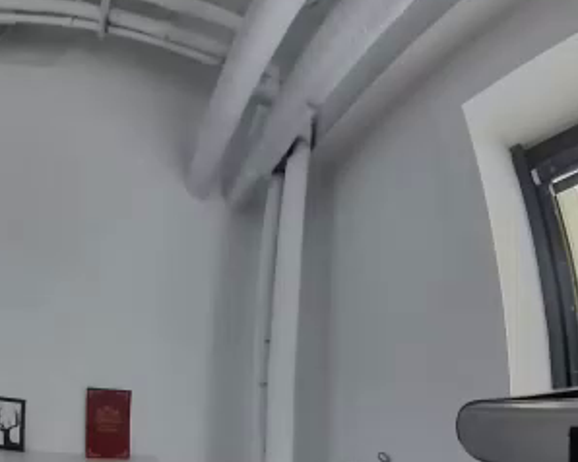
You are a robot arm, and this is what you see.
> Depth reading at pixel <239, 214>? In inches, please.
Approximately 62.9 inches
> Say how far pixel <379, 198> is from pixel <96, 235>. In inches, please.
Approximately 46.6 inches
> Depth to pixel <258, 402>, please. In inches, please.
Approximately 34.7 inches
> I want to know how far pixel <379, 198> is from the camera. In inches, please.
Approximately 37.7 inches
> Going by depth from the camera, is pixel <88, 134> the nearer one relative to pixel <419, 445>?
No
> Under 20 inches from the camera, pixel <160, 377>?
No
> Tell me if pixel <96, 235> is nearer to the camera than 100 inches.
Yes
